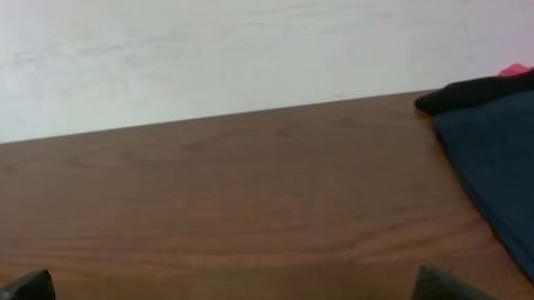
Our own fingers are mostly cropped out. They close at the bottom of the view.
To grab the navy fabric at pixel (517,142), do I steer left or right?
Going by the photo, right.

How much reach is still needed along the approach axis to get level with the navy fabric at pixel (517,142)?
28.0 centimetres along the approach axis.

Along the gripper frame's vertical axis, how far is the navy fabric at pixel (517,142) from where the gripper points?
It's 6.2 centimetres down.

